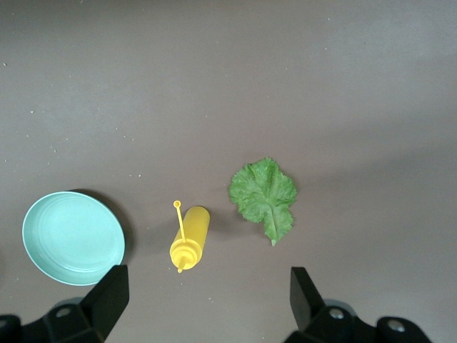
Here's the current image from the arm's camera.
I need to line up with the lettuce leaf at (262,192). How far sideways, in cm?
7.3 centimetres right

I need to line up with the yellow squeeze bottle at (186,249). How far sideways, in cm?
4.9 centimetres left

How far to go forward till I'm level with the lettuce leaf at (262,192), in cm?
34.9 centimetres

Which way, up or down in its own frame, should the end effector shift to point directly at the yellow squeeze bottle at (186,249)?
down

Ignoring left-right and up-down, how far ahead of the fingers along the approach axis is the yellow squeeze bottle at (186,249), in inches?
8.7 inches

